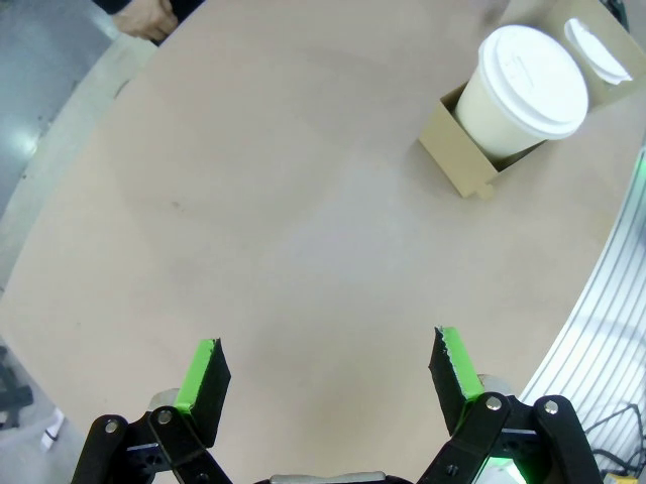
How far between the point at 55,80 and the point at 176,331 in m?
1.784

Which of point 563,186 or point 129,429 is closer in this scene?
point 129,429

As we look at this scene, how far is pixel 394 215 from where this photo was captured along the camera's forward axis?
0.372 meters

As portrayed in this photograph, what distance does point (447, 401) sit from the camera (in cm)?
11.0

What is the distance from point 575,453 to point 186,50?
1.667 feet

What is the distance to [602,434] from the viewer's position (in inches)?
18.16

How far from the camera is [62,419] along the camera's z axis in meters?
1.211

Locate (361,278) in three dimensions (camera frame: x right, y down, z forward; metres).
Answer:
(0.039, 0.032, 0.366)

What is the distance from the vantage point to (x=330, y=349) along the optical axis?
1.181 ft

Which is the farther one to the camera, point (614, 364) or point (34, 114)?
point (34, 114)

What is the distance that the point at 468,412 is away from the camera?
0.089 metres

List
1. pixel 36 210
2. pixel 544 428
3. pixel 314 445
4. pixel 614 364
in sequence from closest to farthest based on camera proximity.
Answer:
pixel 544 428
pixel 314 445
pixel 614 364
pixel 36 210

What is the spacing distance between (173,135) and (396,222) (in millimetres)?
270

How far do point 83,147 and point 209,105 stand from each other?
0.593 feet

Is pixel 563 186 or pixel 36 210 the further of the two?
pixel 36 210

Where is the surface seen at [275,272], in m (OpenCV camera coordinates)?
(-0.048, 0.026, 0.369)

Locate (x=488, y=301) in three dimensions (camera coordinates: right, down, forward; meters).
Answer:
(0.176, 0.058, 0.361)

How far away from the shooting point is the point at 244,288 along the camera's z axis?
0.368 meters

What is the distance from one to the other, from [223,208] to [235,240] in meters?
0.037

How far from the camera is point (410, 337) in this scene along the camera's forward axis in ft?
1.178

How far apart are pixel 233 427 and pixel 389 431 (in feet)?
0.544

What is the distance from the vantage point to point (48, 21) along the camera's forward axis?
4.529 feet

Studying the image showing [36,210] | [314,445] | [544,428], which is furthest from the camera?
[36,210]
